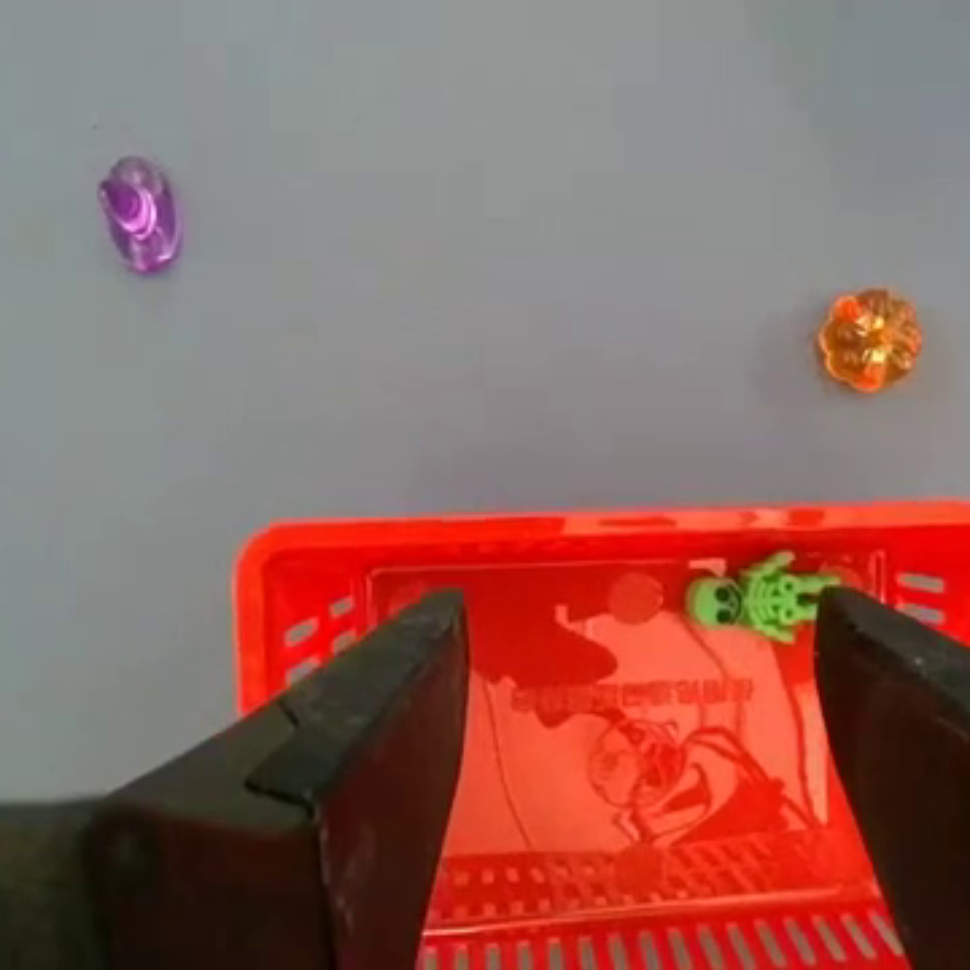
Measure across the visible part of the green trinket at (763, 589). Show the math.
Physical span ≈ 1.8 cm
Opposite edges: (755, 631), (771, 555)
Apparent span = √((771 - 755)² + (631 - 555)²) = 78 px
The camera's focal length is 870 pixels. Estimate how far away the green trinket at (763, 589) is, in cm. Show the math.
Distance from the camera = focal length · physical span / apparent span = 870 · 1.8 / 78 = 20.1 cm
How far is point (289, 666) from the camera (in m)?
0.151
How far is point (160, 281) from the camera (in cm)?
19.4
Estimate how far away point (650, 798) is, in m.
0.206
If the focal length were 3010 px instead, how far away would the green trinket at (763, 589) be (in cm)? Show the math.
Distance from the camera = focal length · physical span / apparent span = 3010 · 1.8 / 78 = 69.5 cm
